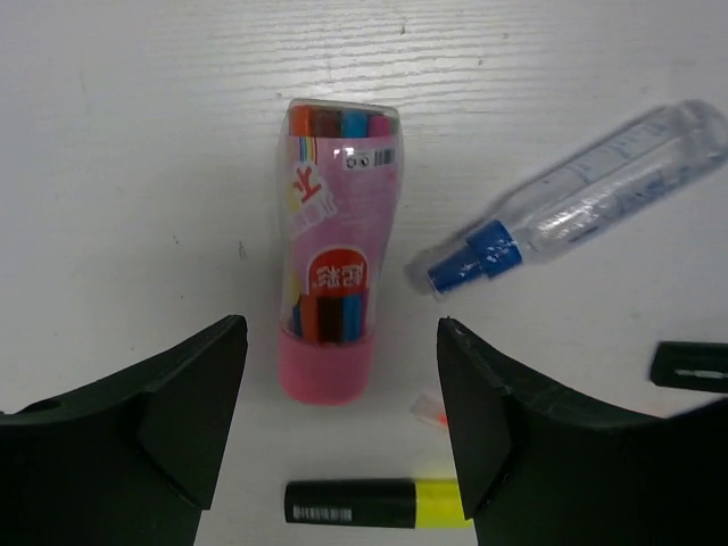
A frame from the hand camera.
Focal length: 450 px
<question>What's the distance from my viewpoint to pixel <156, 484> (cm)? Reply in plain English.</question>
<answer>Relative to the camera, pixel <156, 484> sits at a depth of 8.5 cm.</answer>
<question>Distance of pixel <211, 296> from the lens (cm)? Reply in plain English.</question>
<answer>The distance between the lens and pixel <211, 296> is 21.9 cm.</answer>
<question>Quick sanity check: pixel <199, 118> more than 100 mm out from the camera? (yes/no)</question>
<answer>yes</answer>
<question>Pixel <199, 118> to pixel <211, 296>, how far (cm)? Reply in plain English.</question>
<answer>Measured in 3D, the distance from pixel <199, 118> to pixel <211, 296> is 8.2 cm.</answer>
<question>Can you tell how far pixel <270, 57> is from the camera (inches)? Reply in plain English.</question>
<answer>Along the camera's viewing axis, pixel <270, 57> is 7.4 in out.</answer>
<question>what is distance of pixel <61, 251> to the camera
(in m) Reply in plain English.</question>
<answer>In camera coordinates, pixel <61, 251> has a depth of 0.210 m.</answer>
